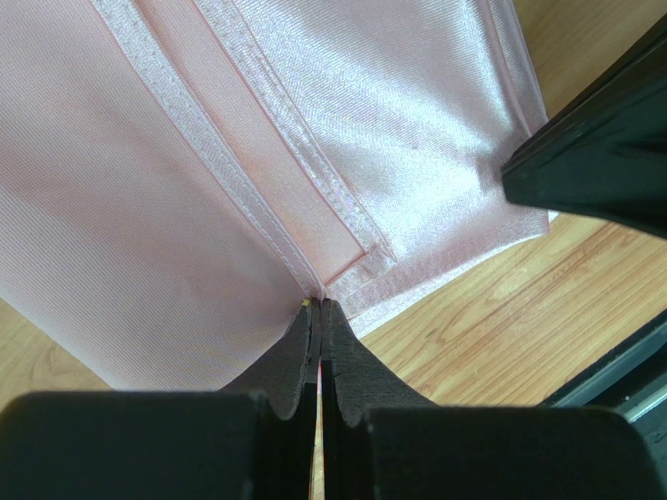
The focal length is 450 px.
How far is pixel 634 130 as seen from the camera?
0.332 feet

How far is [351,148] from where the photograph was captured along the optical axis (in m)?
0.135

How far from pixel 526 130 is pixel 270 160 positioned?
0.081 m

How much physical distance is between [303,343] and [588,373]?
0.583 feet

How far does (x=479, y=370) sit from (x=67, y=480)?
0.188m

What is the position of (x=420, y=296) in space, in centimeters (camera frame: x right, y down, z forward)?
(3.1, 1.7, 16.1)

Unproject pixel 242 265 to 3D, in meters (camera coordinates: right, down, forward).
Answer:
(-0.029, 0.005, 0.141)

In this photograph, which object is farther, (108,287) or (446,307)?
(446,307)

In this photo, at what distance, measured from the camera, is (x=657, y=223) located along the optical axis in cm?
11.3

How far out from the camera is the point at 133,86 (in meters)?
0.115

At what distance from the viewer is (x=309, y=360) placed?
9.4 cm

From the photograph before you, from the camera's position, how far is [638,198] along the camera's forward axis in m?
0.115

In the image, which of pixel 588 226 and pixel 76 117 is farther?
pixel 588 226

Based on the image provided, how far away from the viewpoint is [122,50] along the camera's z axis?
111mm

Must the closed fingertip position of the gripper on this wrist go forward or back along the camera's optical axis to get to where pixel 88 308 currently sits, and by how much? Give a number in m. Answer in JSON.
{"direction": "back", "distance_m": 0.018}

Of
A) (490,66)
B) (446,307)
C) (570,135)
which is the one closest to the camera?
(570,135)

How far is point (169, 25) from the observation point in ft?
0.368

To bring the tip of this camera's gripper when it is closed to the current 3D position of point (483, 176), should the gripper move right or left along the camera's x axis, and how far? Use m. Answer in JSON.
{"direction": "right", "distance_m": 0.052}

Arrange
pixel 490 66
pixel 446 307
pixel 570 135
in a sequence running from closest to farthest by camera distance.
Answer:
pixel 570 135 < pixel 490 66 < pixel 446 307

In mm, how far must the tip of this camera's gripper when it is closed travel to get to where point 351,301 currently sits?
12

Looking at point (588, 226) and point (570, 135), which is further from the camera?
point (588, 226)

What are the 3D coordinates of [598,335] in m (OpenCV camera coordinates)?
(0.120, 0.039, 0.205)

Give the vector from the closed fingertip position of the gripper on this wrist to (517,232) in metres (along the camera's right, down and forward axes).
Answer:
(0.068, -0.026, 0.009)

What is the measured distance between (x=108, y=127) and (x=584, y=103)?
0.120 meters

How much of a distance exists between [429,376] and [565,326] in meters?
0.064

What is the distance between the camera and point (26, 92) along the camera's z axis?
109mm

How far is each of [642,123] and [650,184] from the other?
0.018m
